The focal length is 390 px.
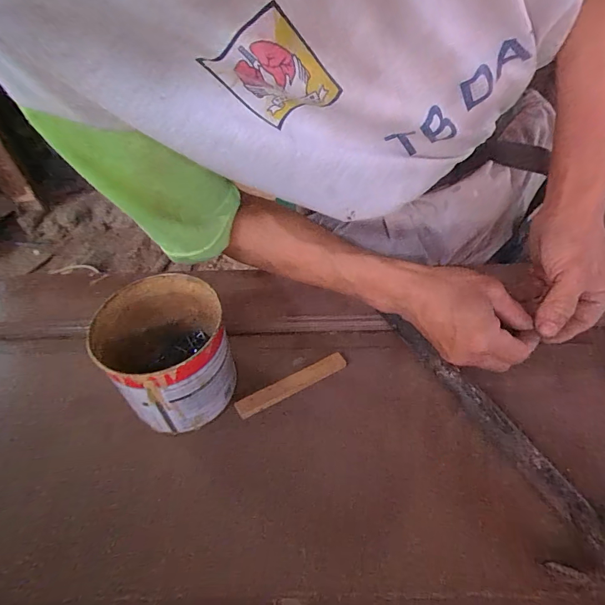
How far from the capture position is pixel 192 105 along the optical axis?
0.236 metres

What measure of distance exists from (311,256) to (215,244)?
92 millimetres

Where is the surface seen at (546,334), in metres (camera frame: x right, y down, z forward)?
(0.215, 0.028, 0.342)

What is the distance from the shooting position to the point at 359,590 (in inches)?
11.59

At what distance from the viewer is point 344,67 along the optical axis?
0.815 ft

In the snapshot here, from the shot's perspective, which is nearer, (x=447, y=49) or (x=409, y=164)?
(x=447, y=49)

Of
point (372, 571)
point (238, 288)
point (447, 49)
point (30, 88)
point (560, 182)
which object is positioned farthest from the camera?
point (238, 288)

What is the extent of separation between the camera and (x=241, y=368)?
401 mm

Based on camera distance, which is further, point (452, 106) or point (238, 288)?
point (238, 288)

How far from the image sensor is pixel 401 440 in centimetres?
36.1

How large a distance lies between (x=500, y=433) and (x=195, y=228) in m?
0.325

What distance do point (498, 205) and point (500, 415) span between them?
22.4cm

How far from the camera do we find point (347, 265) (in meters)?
0.360

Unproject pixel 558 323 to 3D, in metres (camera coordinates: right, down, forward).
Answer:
(0.222, 0.019, 0.336)

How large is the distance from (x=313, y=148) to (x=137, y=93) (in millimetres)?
118

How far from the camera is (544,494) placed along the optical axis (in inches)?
12.12

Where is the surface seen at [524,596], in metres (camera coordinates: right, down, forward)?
(0.160, 0.212, 0.279)

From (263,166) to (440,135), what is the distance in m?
0.155

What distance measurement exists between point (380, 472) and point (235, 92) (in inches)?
12.79

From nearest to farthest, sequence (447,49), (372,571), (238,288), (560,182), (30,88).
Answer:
(30,88) < (447,49) < (372,571) < (560,182) < (238,288)

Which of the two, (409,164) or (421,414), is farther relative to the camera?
(421,414)

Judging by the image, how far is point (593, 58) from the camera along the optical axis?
0.310 metres

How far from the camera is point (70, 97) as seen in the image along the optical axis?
21.5 cm
